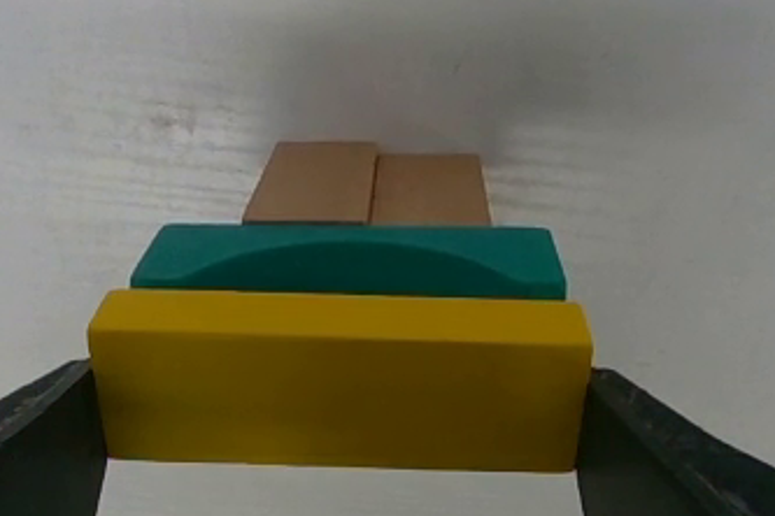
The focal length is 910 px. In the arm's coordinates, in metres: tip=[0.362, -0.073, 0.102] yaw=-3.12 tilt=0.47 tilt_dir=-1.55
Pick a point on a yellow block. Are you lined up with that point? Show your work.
Yellow block: pixel (208, 373)
Spot straight below the gripper: (344, 385)
Gap right in the image ~ -0.020 m
Gap up in the image ~ 0.007 m
Image right, in the arm's axes = (cos(yaw), sin(yaw)) = (cos(-3.12), sin(-3.12)) = (-1.000, -0.022)
Image up, in the arm's axes = (-sin(yaw), cos(yaw)) = (0.022, -1.000)
Move = gap right * image right + gap up * image up = -0.020 * (-1.000, -0.022) + 0.007 * (0.022, -1.000) = (0.020, -0.007) m
New position = tip + move = (0.362, -0.073) + (0.020, -0.007) = (0.382, -0.080) m
Distance to move = sqrt(0.020**2 + (-0.007)**2) = 0.021 m
Lined up (within 0.02 m)? 0.021 >= 0.02, so no
